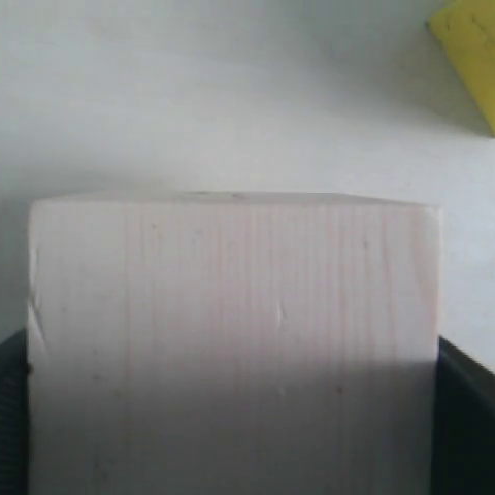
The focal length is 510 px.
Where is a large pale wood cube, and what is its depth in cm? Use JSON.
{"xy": [231, 344], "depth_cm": 8.4}
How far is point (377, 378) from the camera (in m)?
0.086
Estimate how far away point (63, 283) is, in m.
0.084
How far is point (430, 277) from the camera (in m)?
0.086
